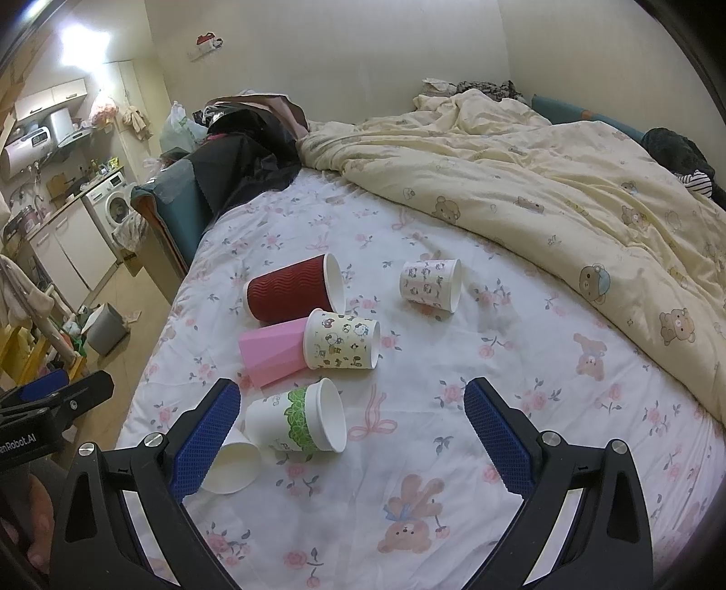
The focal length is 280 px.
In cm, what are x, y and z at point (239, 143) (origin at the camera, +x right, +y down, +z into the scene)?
(-39.6, -56.2, 81.6)

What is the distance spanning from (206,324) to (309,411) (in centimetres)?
27.3

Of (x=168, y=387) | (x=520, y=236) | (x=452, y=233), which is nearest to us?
(x=168, y=387)

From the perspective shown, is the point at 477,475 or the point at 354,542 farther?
the point at 477,475

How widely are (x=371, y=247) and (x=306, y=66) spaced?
1.334 metres

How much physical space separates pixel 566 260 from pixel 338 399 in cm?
34.5

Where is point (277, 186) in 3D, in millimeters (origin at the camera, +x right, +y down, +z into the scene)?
(-227, -357, 788)

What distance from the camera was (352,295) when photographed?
41.0cm

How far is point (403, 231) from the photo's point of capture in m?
0.510

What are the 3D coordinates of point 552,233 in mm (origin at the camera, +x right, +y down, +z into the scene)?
(291, -99, 319)

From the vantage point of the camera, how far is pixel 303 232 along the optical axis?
553 millimetres

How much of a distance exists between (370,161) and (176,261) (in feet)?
1.695

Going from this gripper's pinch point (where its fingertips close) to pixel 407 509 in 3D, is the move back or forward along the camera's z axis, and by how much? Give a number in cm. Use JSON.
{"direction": "forward", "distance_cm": 6.1}

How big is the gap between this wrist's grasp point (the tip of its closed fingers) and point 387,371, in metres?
0.184

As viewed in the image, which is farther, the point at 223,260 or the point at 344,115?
the point at 344,115

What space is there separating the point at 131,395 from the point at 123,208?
2141mm

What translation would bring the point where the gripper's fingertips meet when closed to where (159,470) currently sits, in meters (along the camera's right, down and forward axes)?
(-0.053, 0.009, -0.077)

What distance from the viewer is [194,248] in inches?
22.58

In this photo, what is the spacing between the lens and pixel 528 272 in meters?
0.353

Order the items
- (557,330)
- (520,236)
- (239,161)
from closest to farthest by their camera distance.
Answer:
(557,330), (520,236), (239,161)

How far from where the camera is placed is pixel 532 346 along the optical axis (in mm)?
276

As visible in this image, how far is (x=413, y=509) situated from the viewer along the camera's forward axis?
0.190m

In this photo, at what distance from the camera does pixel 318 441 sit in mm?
211

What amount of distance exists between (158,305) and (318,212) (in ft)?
4.150

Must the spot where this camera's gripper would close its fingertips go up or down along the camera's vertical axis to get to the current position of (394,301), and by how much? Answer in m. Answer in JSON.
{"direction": "up", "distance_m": 0.038}

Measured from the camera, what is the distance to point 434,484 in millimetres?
204

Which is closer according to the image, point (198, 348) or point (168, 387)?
point (168, 387)
